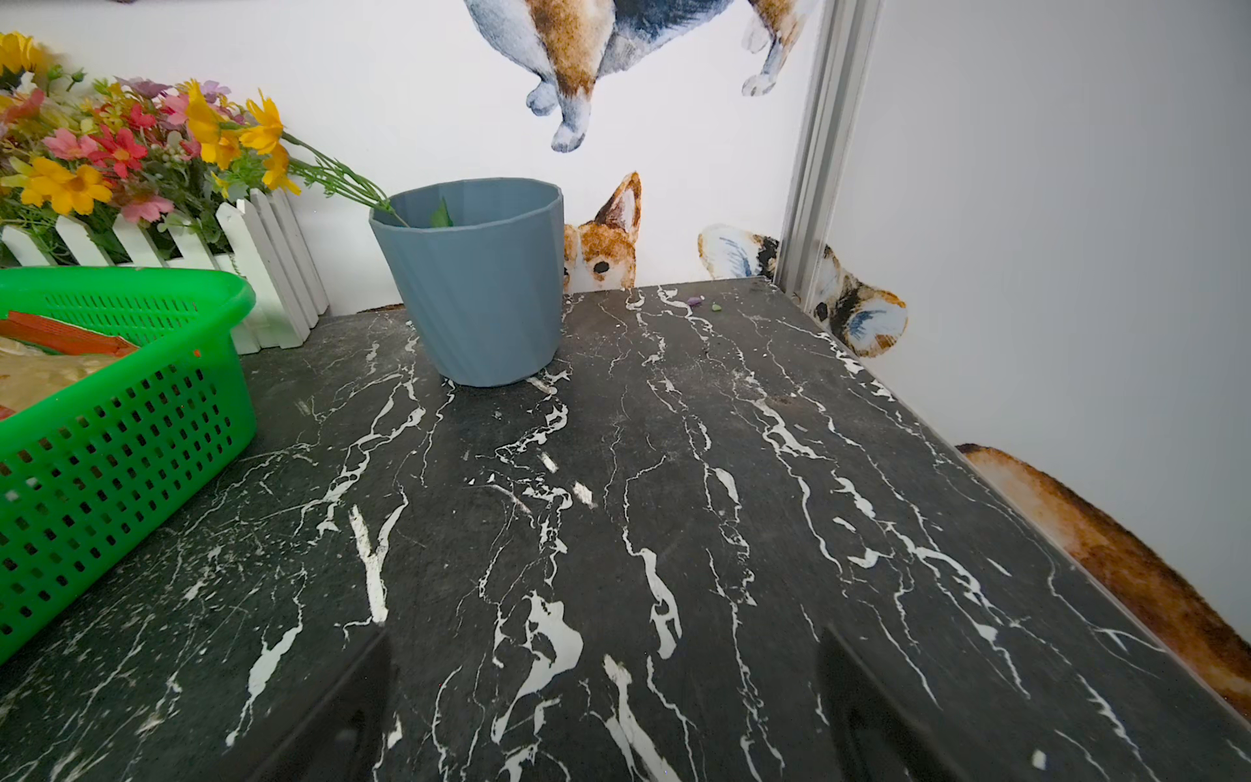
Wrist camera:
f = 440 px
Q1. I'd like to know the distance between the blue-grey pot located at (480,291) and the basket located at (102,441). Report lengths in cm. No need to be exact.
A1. Around 20 centimetres, point to point.

